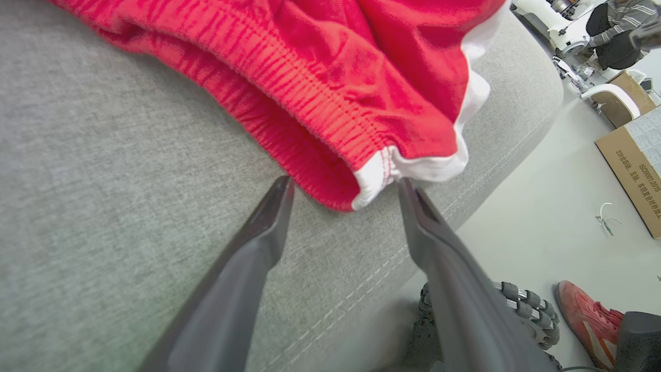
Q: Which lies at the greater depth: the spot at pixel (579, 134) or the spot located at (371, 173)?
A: The spot at pixel (579, 134).
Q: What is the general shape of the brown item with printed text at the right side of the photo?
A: Box-like, with flat faces
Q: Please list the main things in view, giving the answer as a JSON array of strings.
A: ["red garment with white trim", "grey fabric-covered surface", "gripper fingers", "cardboard box", "red shoe", "black wheel with rollers", "pale floor"]
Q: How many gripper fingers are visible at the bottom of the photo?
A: Two gripper fingers are visible.
